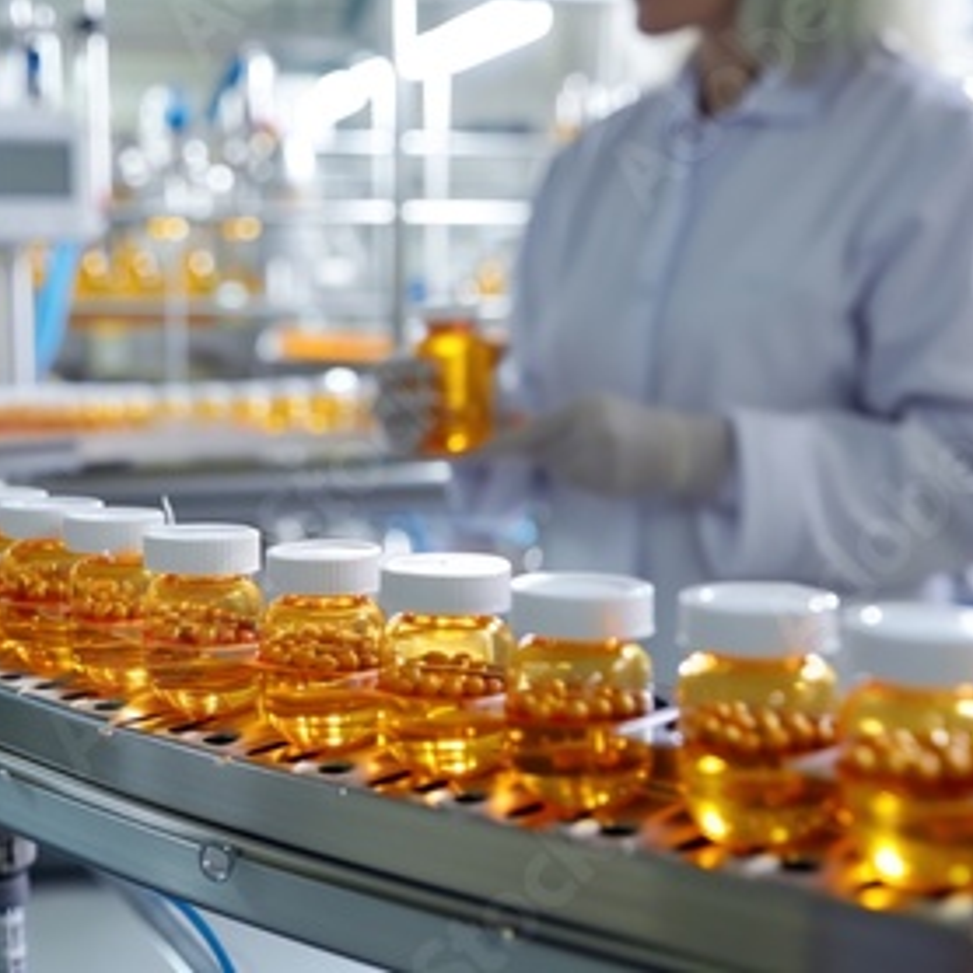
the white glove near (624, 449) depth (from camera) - 2.0 m
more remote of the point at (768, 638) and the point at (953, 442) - the point at (953, 442)
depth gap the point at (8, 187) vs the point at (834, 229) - 1.0 m
